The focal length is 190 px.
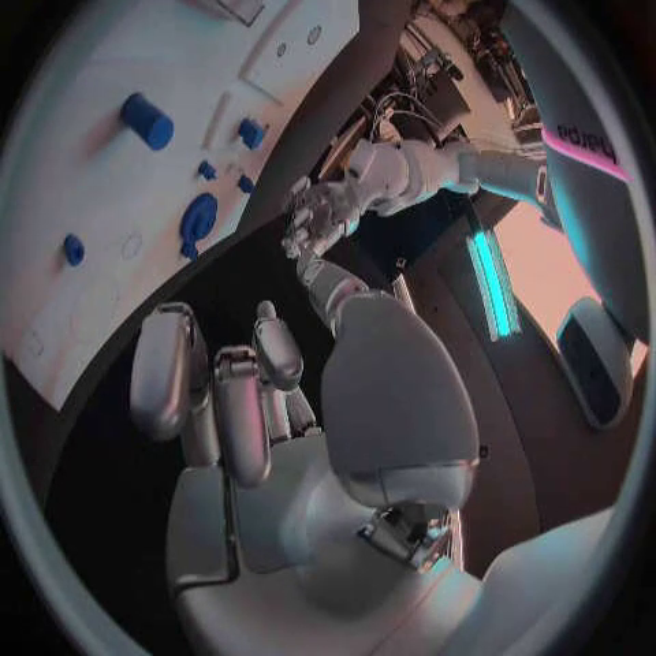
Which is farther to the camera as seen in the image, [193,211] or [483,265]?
[483,265]

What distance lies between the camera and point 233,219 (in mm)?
312

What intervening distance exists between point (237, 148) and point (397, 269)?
312.9 cm

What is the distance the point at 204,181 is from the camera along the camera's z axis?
0.16m

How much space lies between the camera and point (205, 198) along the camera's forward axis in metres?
0.18

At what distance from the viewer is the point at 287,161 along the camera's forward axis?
35.5 centimetres

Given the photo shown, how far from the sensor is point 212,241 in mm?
290

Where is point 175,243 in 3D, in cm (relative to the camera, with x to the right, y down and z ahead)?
(-18.8, -8.6, 18.4)

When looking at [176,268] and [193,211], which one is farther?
[176,268]

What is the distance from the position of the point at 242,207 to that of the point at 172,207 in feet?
0.65

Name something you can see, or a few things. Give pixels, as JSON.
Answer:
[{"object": "bright cyan strip", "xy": [489, 278]}]

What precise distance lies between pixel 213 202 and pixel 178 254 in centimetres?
7.8

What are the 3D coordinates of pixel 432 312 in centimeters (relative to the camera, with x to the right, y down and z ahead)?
(141.1, -16.0, 212.4)

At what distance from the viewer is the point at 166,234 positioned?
15.5 cm

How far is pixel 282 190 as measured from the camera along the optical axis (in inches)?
18.60

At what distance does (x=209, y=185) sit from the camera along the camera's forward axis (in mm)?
179

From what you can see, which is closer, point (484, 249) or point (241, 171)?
point (241, 171)

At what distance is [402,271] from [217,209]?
3.15 metres
